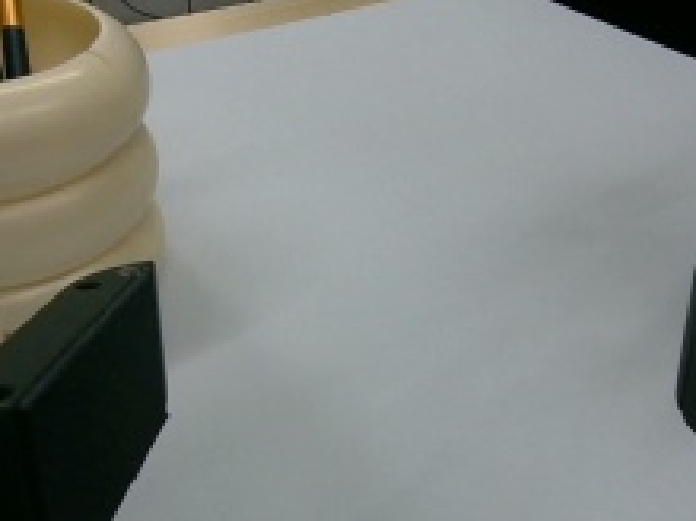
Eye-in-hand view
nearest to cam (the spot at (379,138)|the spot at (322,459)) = the spot at (322,459)
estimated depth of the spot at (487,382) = 251 millimetres
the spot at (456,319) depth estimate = 277 millimetres
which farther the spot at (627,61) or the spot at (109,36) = the spot at (627,61)
